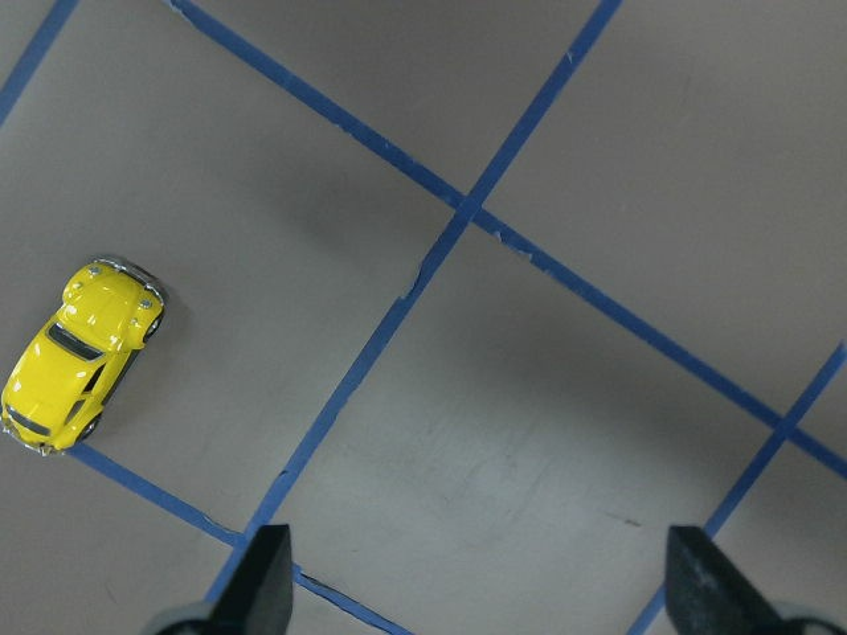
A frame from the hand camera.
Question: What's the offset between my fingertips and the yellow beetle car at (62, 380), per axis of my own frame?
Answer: Left: 19.3 cm, up: 1.2 cm and forward: 14.4 cm

